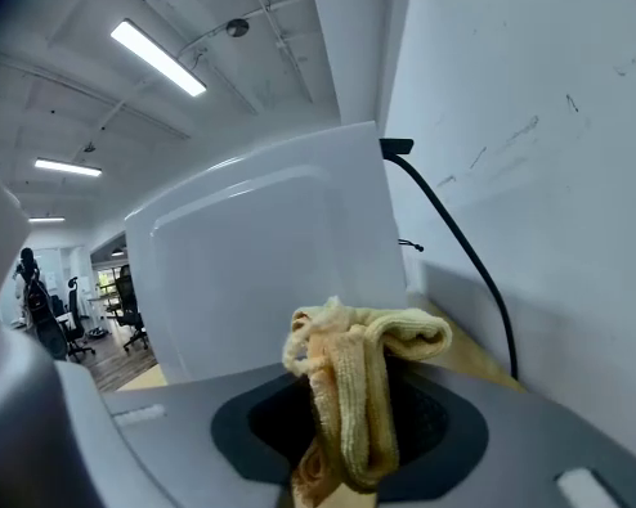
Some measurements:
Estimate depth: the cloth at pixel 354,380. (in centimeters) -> around 6.7 cm
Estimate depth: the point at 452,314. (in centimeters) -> around 29.8 cm
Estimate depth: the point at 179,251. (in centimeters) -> around 16.6 cm
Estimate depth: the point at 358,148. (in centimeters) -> around 12.8 cm
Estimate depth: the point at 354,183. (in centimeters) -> around 12.9 cm
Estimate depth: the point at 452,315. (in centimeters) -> around 29.9 cm
